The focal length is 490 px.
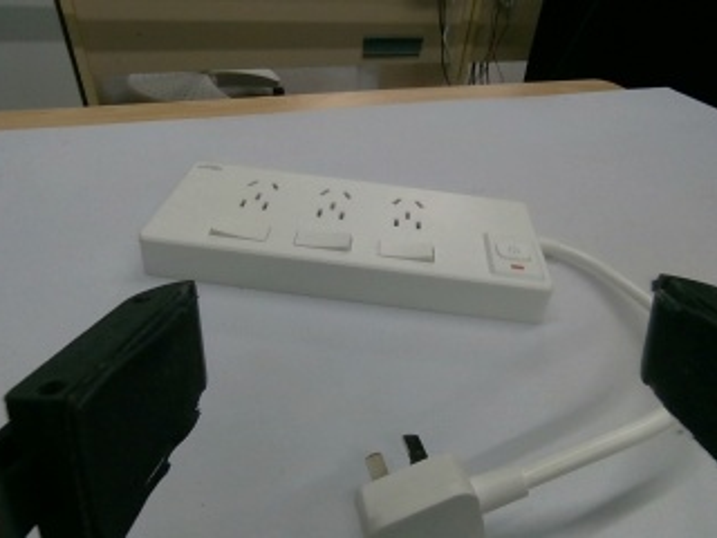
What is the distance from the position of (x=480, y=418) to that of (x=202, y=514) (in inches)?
4.56

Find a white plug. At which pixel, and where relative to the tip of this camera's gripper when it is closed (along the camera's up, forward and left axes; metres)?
(420, 498), offset (-0.060, 0.029, -0.005)

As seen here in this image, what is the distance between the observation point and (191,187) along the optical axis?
0.289 meters

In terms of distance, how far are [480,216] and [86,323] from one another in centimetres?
21.9

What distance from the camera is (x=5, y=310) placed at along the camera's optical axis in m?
0.234

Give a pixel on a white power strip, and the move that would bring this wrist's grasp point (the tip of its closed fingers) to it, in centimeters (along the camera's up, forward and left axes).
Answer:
(346, 240), offset (2.2, 14.3, 1.9)

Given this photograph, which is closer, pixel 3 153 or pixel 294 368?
pixel 294 368

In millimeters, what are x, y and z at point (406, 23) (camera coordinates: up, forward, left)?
(774, 1526, -153)

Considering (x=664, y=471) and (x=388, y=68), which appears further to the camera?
(x=388, y=68)

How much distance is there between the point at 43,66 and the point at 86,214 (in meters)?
1.169

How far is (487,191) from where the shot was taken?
36.8 centimetres

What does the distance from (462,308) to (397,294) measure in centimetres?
3.5

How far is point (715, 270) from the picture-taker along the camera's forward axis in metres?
0.314

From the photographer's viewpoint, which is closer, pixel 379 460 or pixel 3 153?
pixel 379 460

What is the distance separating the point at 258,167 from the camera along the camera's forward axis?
0.367m

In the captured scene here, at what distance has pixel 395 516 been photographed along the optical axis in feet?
0.460

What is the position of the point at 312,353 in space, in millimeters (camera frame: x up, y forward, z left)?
(-40, 231, 22)

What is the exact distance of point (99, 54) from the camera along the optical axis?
50.09 inches

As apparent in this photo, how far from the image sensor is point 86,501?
0.201 feet
